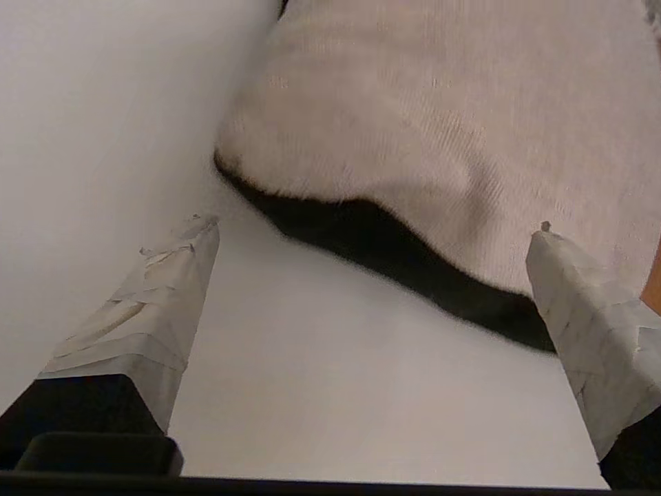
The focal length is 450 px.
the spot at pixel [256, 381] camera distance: 21.5 cm
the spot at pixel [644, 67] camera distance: 27.0 cm
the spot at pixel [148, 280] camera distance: 10.9 cm
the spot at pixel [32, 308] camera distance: 18.7 cm
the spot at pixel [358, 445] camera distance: 22.4 cm
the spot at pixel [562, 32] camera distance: 24.0 cm
